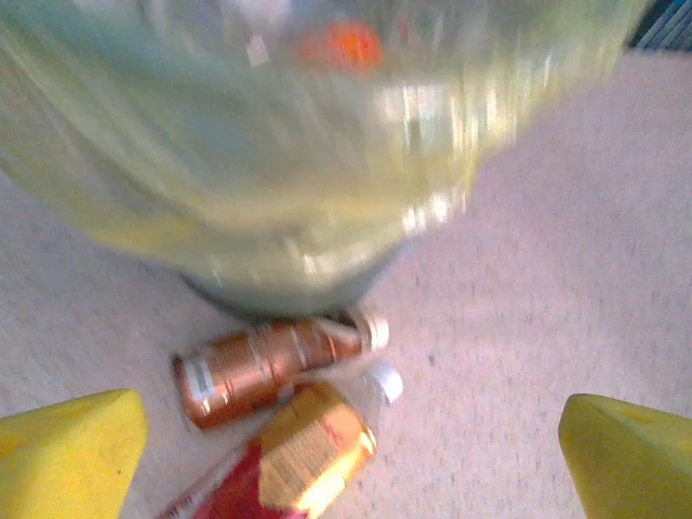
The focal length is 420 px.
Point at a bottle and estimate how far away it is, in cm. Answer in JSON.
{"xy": [241, 373], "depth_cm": 27.9}
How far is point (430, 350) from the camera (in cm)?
36.6
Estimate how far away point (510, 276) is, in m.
0.412
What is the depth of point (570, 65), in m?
0.121
